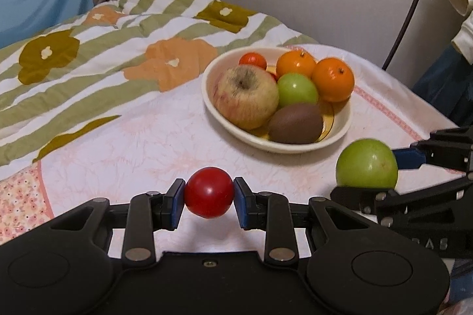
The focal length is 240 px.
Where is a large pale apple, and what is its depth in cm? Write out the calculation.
Pixel: (247, 98)
Endpoints: (223, 71), (269, 118)
Apparent size = √((269 - 223)² + (118 - 71)²) = 66 px
Physical size ≈ 7.2 cm
Depth = focal length × physical size / apparent size = 240 × 7.2 / 66 = 26.2 cm
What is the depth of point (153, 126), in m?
0.300
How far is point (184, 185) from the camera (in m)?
0.149
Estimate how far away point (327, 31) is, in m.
0.914
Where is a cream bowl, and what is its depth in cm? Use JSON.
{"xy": [208, 101], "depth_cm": 28.1}
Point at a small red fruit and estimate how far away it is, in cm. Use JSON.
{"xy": [209, 192], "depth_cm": 14.0}
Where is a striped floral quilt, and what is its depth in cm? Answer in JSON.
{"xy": [83, 56], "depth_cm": 68.6}
